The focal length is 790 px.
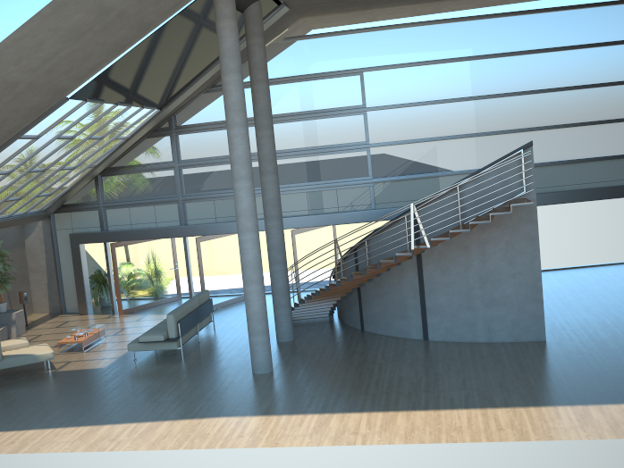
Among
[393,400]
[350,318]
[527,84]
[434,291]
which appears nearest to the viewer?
[393,400]

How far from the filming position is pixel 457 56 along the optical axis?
64.2 ft

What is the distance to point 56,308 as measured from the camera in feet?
73.3

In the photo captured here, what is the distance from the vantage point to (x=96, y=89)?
14.6 metres

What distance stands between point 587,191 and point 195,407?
11775mm

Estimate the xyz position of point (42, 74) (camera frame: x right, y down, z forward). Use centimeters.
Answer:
(-427, -253, 1237)

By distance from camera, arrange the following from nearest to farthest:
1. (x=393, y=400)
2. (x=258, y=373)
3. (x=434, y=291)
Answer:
(x=393, y=400) < (x=258, y=373) < (x=434, y=291)

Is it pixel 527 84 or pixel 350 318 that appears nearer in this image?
pixel 350 318

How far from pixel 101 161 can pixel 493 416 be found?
12737 millimetres

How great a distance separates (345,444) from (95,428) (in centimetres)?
402

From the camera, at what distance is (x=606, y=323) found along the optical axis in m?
15.5

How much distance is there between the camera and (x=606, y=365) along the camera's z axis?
42.1ft

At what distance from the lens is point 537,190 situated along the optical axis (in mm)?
19896

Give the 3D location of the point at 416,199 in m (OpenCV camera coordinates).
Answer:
(2.58, -0.86, 19.88)

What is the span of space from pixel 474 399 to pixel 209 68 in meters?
10.1

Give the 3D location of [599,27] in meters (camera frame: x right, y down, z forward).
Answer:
(6.95, -5.01, 19.58)

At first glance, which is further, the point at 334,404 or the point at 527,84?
the point at 527,84

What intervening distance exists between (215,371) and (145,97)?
20.9 feet

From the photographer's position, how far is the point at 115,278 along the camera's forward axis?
20962mm

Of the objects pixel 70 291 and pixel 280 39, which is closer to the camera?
pixel 280 39

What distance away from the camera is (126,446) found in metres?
11.0

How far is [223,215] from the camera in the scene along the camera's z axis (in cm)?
2046

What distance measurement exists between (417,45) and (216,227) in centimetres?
673
